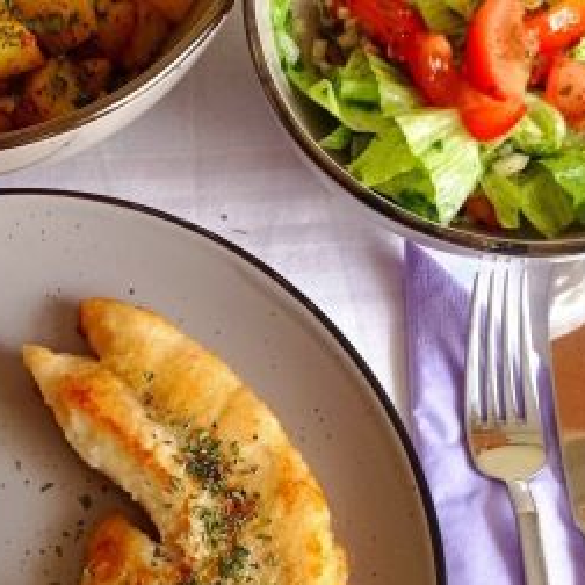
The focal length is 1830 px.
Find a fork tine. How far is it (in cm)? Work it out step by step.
Pixel: (477, 349)
Edges: (472, 421), (481, 270)
Span in pixels = sqrt((481 - 472)^2 + (421 - 270)^2) = 151 px
Real span ≈ 4.7 cm
Depth = focal length * real span / span in pixels = 1830 * 4.7 / 151 = 57.0 cm
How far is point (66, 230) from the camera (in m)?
0.587
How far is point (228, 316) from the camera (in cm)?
57.6
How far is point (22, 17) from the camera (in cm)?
57.8
